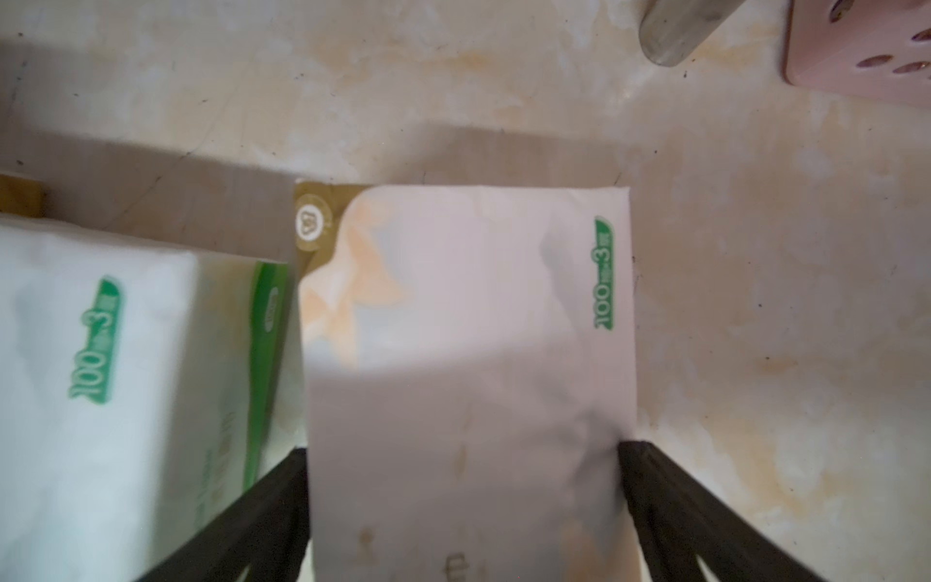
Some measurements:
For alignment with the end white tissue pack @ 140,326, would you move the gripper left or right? Left.
